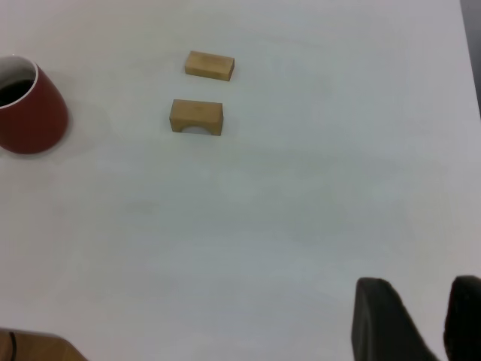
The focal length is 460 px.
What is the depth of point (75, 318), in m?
0.481
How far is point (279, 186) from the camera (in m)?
0.557
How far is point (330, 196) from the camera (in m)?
0.550
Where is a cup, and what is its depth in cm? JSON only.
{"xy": [29, 104], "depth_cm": 50.8}
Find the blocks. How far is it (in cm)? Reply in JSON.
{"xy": [196, 116], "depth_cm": 56.2}
